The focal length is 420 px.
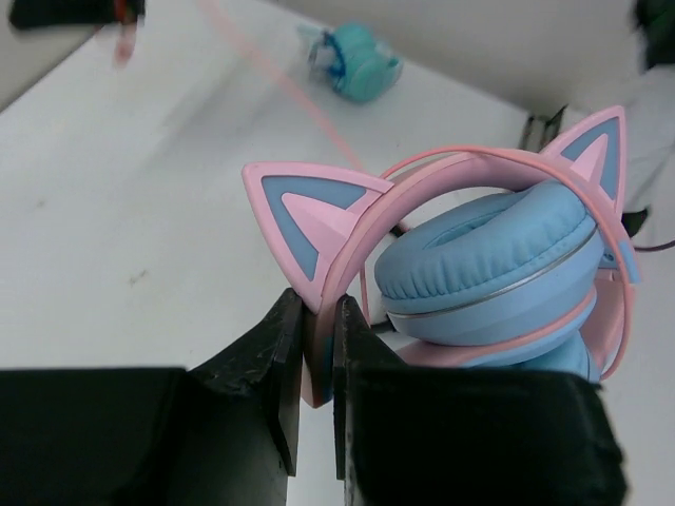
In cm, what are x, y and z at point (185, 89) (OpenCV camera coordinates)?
(-23.6, -26.0, 63.7)

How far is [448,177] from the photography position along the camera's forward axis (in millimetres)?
142

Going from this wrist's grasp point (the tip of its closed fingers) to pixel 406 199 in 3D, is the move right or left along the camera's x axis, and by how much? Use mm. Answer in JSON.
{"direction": "right", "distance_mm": 29}

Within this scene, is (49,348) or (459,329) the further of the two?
(49,348)

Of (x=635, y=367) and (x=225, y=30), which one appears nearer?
(x=635, y=367)

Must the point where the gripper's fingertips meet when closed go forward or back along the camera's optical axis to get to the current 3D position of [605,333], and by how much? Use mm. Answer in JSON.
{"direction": "forward", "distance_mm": 30}

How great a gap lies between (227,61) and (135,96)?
157mm

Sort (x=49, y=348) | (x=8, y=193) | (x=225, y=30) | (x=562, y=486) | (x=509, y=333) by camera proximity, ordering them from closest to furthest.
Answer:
(x=562, y=486)
(x=509, y=333)
(x=49, y=348)
(x=8, y=193)
(x=225, y=30)

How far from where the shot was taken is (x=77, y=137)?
0.57 metres

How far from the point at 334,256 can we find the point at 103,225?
0.49 metres

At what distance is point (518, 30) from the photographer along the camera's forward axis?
66.1cm

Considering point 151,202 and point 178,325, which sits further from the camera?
point 151,202

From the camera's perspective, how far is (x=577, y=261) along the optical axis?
0.13 meters

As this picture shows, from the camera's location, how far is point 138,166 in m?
0.57

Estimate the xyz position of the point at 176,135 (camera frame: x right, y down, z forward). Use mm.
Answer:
(-233, -176, 598)

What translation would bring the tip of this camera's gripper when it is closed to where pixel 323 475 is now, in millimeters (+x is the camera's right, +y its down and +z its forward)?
(-9, 211, 279)

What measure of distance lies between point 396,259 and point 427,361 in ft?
0.13

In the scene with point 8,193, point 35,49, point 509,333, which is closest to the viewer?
point 509,333

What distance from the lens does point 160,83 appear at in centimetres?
63.5

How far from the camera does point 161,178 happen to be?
56.4 cm

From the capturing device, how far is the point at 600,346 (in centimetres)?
17.5

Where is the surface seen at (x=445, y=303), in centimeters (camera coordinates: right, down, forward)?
(3.6, 1.5, 13.8)

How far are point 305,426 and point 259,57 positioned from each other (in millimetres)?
711

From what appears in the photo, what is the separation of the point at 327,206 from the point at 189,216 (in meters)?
0.46

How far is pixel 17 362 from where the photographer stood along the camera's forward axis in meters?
0.44

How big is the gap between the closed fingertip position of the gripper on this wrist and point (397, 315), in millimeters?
29

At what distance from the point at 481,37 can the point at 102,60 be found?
0.62 m
